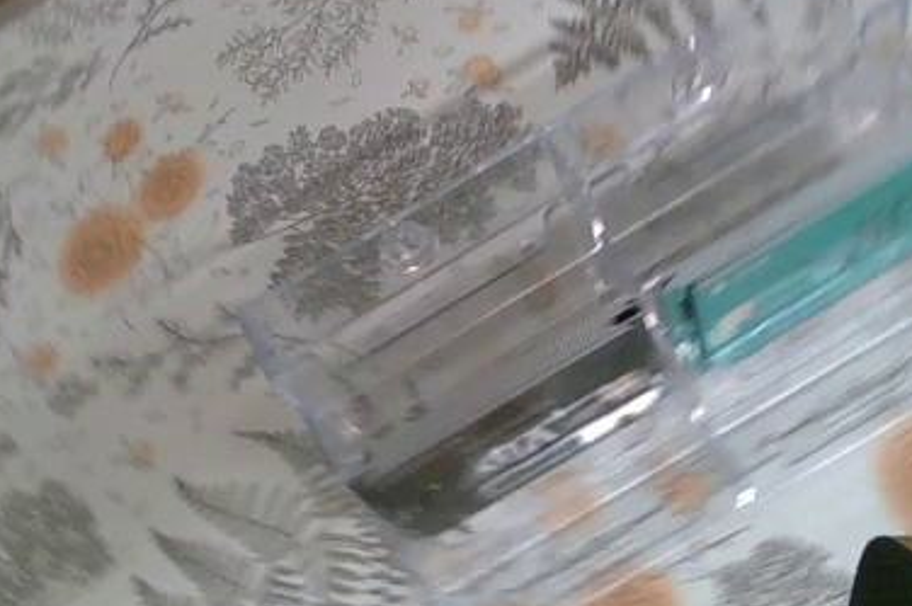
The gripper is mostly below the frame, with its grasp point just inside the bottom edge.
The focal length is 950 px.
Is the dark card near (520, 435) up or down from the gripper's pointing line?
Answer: Down.
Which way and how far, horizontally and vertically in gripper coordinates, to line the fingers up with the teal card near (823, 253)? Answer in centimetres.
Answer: Right 12.5 cm and down 4.6 cm.
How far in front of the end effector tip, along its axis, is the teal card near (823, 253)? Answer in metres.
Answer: 0.167 m.
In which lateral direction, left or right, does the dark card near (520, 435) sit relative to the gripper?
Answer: Right.
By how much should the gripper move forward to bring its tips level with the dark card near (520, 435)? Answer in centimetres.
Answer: 14.7 cm.
